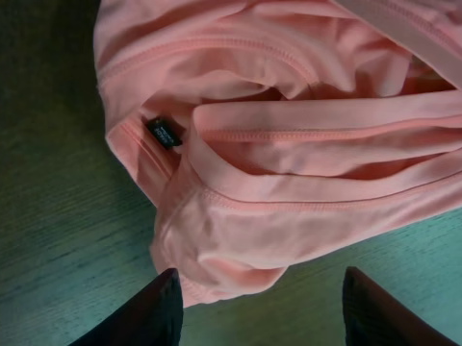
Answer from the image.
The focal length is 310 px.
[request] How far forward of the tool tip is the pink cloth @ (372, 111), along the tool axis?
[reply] 3.8 inches
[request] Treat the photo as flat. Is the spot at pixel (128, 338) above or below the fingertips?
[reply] below
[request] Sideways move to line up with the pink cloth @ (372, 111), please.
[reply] right: 2.3 inches
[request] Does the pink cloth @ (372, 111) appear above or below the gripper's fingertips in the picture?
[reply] above
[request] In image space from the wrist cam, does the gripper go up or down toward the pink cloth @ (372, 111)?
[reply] up
